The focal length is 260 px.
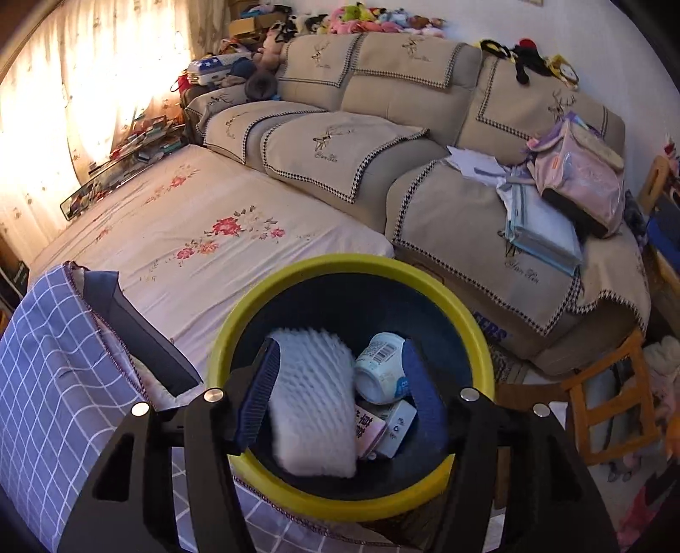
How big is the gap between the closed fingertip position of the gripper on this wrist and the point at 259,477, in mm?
111

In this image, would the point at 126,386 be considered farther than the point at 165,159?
No

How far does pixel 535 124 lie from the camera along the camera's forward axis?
70.5cm

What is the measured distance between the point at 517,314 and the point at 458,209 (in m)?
0.36

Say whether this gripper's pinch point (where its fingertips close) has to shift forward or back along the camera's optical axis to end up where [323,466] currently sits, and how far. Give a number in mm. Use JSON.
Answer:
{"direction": "forward", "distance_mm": 46}

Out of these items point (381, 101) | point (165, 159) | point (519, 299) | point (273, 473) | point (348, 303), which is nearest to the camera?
point (273, 473)

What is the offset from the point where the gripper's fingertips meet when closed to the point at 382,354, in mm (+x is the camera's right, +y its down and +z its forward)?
(51, 49, 157)

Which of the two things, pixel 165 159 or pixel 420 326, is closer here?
pixel 420 326

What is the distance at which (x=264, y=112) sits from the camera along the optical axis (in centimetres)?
120.5

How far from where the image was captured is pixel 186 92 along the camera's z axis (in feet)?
4.64

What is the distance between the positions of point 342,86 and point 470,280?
4.321 ft

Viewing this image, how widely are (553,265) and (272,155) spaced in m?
1.18

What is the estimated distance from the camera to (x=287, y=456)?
0.17 metres

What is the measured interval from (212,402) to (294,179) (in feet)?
3.71

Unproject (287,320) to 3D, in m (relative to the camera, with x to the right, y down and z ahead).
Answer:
(-0.050, 0.040, 0.256)

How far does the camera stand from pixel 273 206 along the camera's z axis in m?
1.10

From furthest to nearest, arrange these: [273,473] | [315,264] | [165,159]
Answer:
[165,159]
[315,264]
[273,473]

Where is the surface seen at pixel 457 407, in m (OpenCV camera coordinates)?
(0.038, 0.040, 0.069)

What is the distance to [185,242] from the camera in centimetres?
96.9

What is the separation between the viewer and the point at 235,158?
1.35 metres

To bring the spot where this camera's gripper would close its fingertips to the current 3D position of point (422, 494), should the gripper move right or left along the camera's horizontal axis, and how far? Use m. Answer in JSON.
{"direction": "right", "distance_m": 0.058}

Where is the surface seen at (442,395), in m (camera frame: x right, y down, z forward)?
(0.034, 0.037, 0.074)

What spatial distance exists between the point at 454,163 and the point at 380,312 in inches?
29.37

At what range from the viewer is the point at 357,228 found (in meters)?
0.99

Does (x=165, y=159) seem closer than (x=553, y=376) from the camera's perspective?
No

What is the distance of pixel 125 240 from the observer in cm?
100.4

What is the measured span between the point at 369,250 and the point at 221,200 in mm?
774
